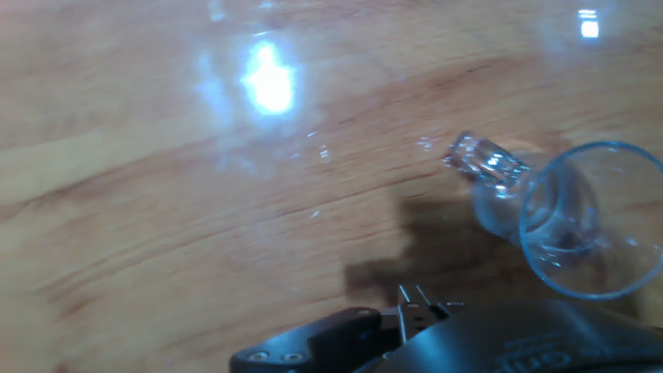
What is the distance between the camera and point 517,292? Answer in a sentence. From the viewpoint of this photo, point 517,292 is 16.1 in away.
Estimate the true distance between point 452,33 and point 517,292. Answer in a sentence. distance from point 452,33 to point 517,292 is roughly 8.9 in
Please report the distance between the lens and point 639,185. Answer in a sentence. The distance between the lens and point 639,185 is 15.8 in.
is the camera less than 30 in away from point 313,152 Yes.
